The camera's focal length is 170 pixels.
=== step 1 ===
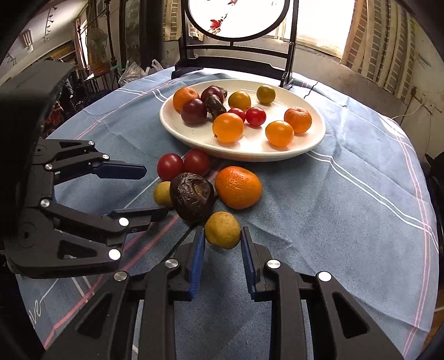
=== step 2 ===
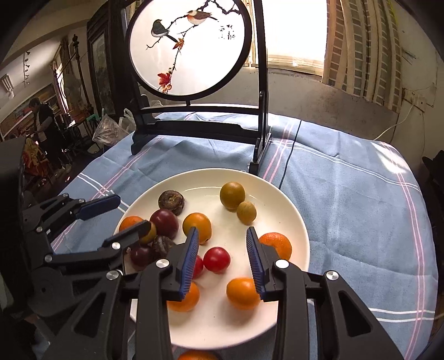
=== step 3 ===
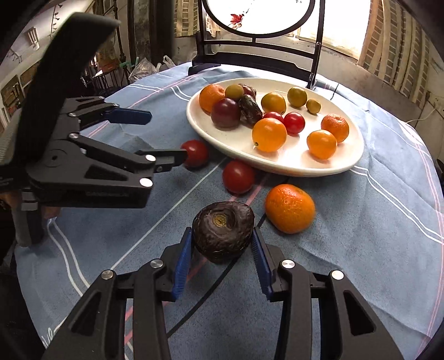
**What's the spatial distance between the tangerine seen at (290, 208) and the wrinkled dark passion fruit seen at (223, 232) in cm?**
Close to 5.2 centimetres.

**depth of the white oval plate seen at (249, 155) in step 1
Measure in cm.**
Somewhere near 16.1 centimetres.

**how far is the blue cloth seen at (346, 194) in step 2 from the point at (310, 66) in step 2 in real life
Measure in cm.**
Approximately 78.7 centimetres.

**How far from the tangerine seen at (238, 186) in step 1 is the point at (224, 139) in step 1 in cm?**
Straight line: 8.1 centimetres.

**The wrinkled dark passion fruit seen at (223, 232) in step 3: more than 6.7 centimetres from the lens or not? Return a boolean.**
True

